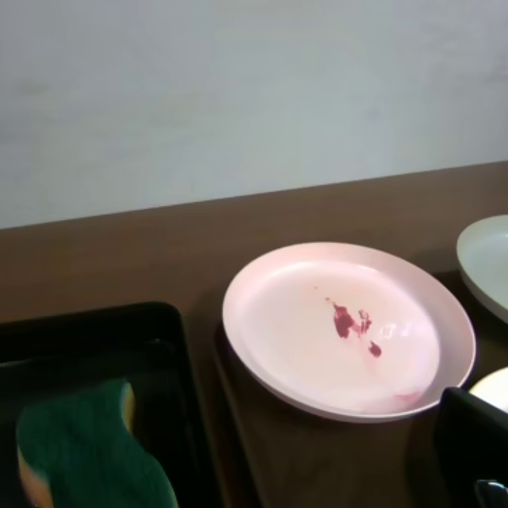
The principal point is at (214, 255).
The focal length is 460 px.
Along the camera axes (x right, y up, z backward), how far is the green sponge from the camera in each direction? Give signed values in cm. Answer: -6.7, -11.4, -24.6
